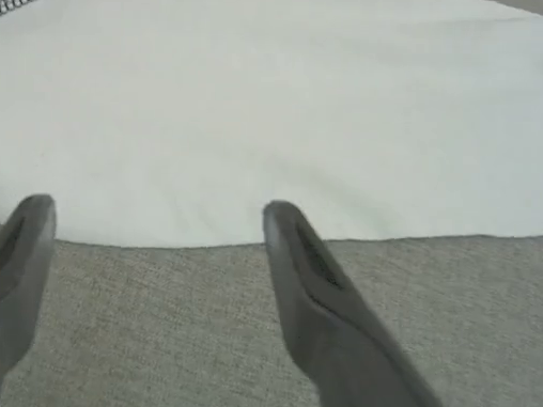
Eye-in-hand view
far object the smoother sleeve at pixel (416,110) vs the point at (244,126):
smoother sleeve at pixel (416,110)
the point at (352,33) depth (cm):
23.0
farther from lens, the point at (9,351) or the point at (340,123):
point at (340,123)
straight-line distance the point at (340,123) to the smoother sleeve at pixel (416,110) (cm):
3.4
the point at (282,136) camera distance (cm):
19.4
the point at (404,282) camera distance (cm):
19.2
